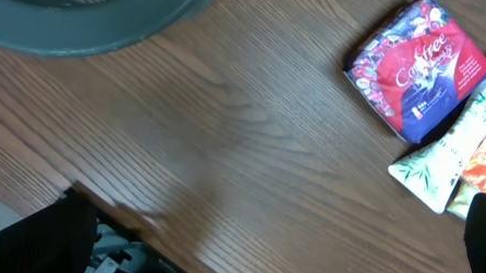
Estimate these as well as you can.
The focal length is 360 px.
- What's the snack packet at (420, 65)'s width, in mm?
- 130 mm
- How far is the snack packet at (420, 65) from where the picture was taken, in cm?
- 38.2 cm
